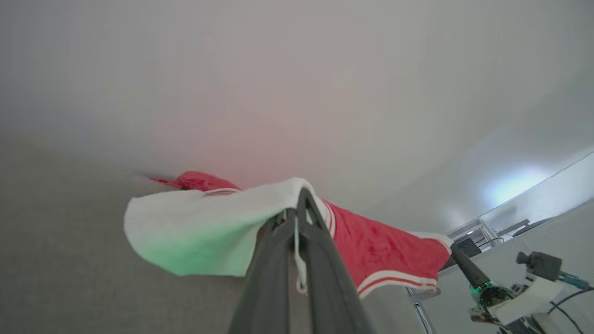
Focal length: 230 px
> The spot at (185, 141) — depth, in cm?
33.5
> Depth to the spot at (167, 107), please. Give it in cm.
29.9
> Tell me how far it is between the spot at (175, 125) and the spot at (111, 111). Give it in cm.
7.6
